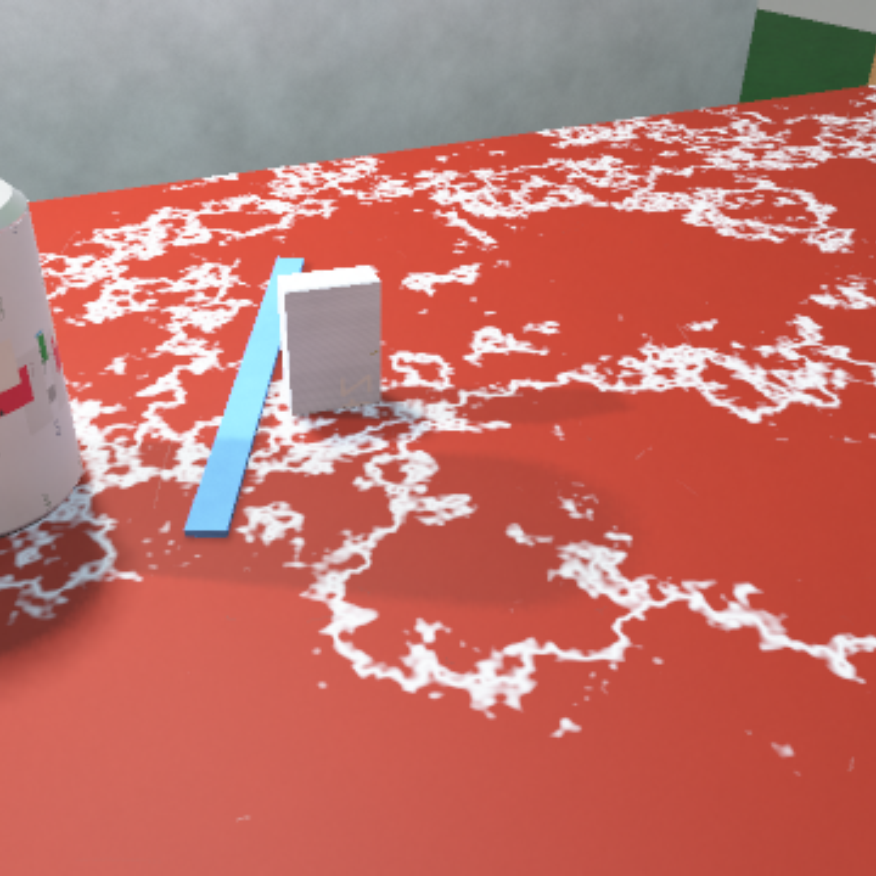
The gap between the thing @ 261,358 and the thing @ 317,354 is 0.8 centimeters.
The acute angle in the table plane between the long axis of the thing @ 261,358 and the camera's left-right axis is 90 deg.
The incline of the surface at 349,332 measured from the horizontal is 90 deg.
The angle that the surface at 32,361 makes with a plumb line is 0 deg.
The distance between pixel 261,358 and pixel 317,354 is 5.7 centimeters.
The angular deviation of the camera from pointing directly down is 57 deg.
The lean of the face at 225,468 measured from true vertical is 90 deg.
